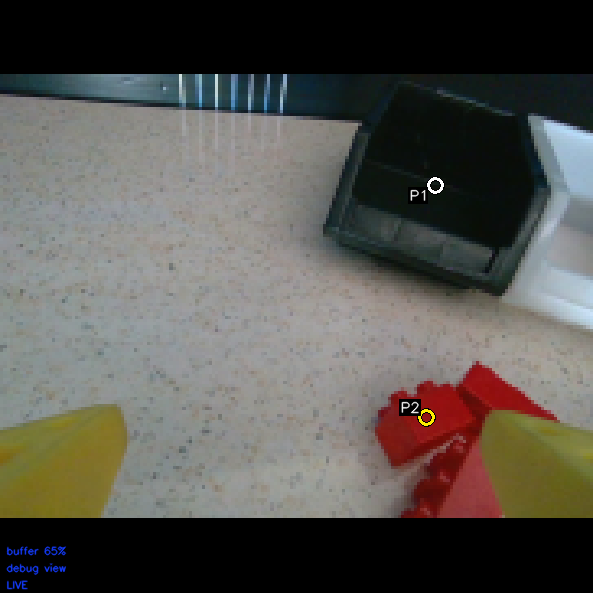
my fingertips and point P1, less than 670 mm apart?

Yes.

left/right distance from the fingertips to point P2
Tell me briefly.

53 mm right, more or less.

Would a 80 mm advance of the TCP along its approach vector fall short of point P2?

No.

